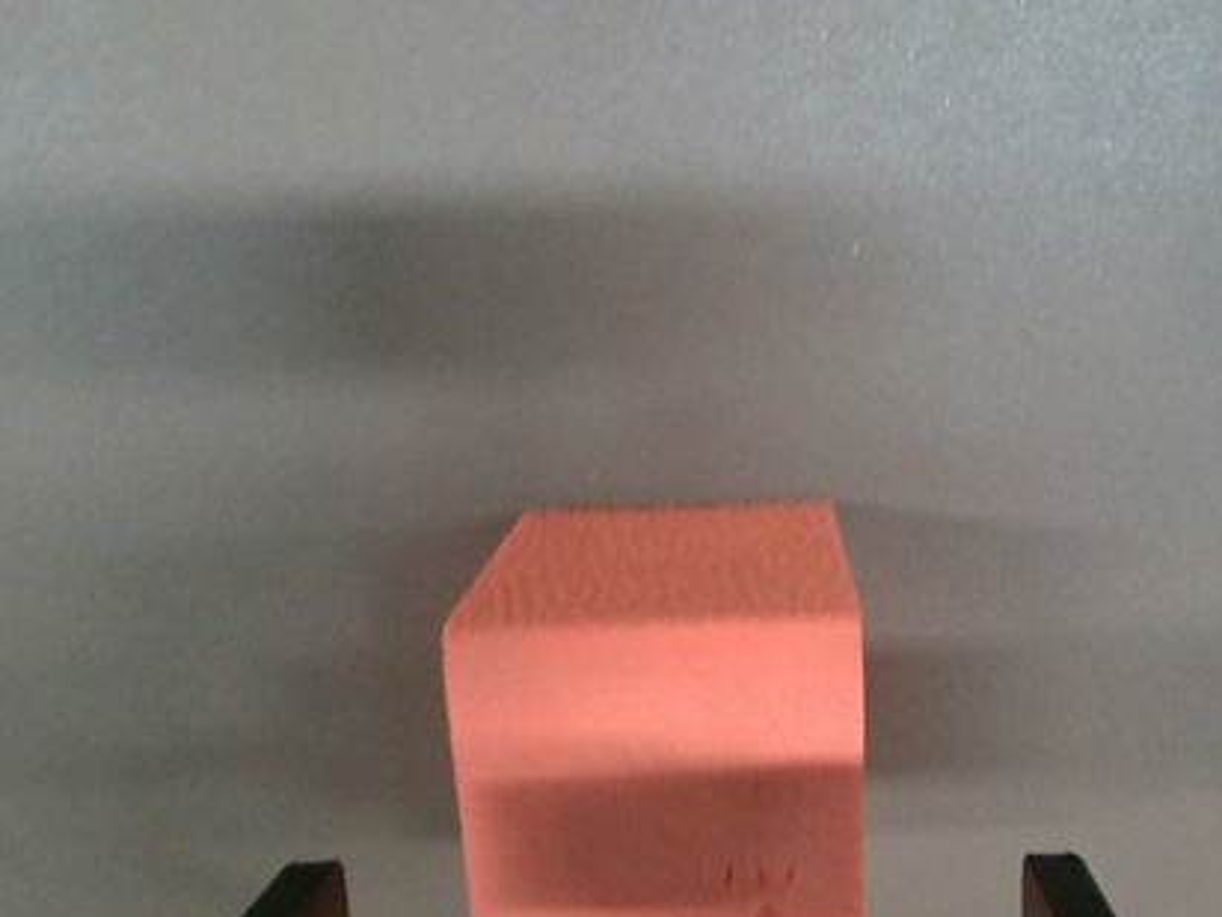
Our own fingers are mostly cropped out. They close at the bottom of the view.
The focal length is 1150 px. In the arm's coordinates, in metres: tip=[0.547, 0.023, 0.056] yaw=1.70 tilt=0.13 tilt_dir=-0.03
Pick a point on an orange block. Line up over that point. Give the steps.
Orange block: pixel (651, 666)
Where the gripper would land: (691, 895)
Error right in the image ≈ -0.005 m
Error up in the image ≈ 0.035 m
Image right, in the arm's axes = (cos(yaw), sin(yaw)) = (cos(1.70), sin(1.70)) = (-0.129, 0.992)
Image up, in the arm's axes = (-sin(yaw), cos(yaw)) = (-0.992, -0.129)
Move = error right * image right + error up * image up = -0.005 * (-0.129, 0.992) + 0.035 * (-0.992, -0.129) = (-0.034, -0.009) m
Target = tip + move = (0.547, 0.023) + (-0.034, -0.009) = (0.513, 0.014) m
Length of the move = sqrt((-0.034)^2 + (-0.009)^2) = 0.035 m
Lined up to begin with (within 0.02 m)? 0.035 >= 0.02, so no
